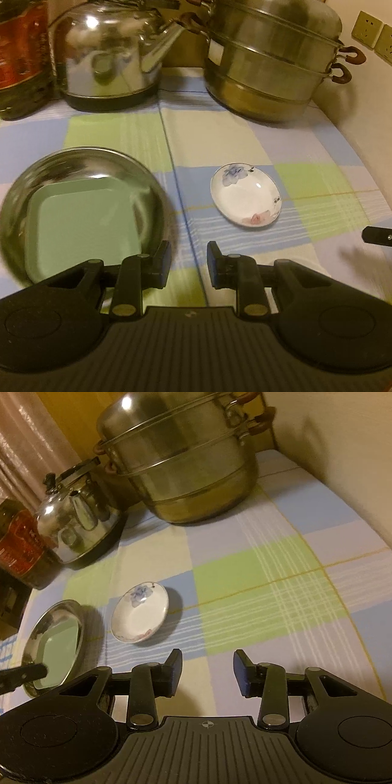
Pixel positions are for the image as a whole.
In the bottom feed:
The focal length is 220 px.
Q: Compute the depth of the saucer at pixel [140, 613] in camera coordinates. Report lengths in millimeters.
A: 346 millimeters.
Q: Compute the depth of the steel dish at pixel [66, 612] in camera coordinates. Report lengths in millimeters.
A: 404 millimeters.
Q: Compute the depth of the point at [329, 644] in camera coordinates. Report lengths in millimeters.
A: 209 millimeters.
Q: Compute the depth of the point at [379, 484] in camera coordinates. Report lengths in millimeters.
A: 213 millimeters.
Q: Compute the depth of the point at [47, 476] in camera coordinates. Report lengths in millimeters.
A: 415 millimeters.
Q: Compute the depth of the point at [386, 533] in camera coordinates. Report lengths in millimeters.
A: 243 millimeters.
